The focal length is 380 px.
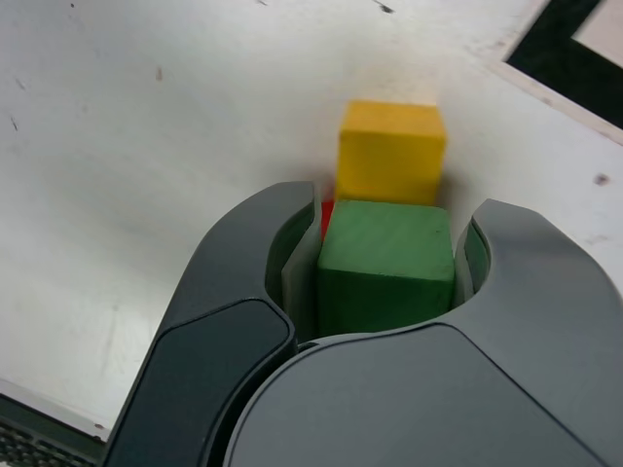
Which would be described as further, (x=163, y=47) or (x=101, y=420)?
(x=101, y=420)

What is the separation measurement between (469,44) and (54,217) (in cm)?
24.9

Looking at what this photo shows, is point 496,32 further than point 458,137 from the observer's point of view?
No

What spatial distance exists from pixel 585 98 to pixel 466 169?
0.053 m

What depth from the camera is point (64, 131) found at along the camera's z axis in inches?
7.91

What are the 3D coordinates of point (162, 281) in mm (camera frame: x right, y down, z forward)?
(-99, 32, 255)

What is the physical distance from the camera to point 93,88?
18.5cm

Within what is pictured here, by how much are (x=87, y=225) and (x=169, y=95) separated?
4.30 inches

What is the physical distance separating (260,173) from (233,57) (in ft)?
0.185

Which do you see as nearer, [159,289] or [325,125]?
[325,125]

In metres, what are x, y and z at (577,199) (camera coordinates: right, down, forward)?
(0.130, -0.016, 0.182)

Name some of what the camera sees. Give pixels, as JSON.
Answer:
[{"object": "yellow cube", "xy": [392, 161]}, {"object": "green cube", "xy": [384, 233]}]

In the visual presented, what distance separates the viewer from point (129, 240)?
239mm

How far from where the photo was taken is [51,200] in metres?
0.229

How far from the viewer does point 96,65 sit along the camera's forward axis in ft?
0.585

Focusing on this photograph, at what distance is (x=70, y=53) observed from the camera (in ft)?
0.580

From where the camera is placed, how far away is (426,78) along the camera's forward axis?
6.34 inches

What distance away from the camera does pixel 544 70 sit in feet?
0.501
